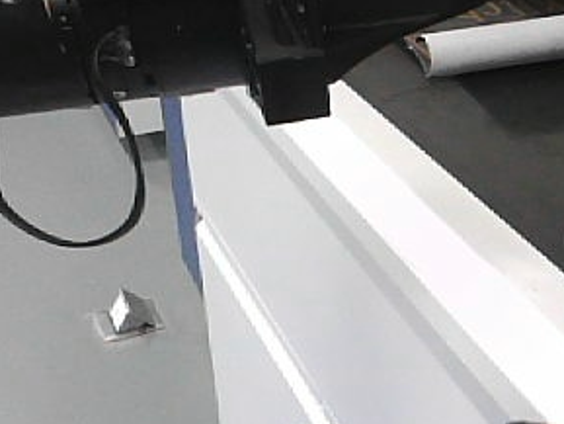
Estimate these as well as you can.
[request] Can you tell how far the point at <24, 383> is from the camera?
[reply] 186.0 cm
[request] Looking from the camera, how much further away is the point at <8, 370> than the point at <276, 14>?
[reply] 159.7 cm
[request] depth of the point at <272, 385>
[reply] 82.6 cm
[request] In this photo, does the point at <172, 348> lie less than 300 cm from the point the shot was taken from?
[reply] Yes
[request] What's the distance from my viewpoint to the point at <537, 24>?
[reply] 71.9 cm
[request] What's the distance from my viewpoint to the point at <213, 0>?
[reply] 32.2 cm
[request] Can you estimate how far the point at <8, 370> is from the point at <276, 14>?
[reply] 171.4 cm
[request] dist the point at <537, 24> to the point at <272, 385>?
[reply] 36.8 cm
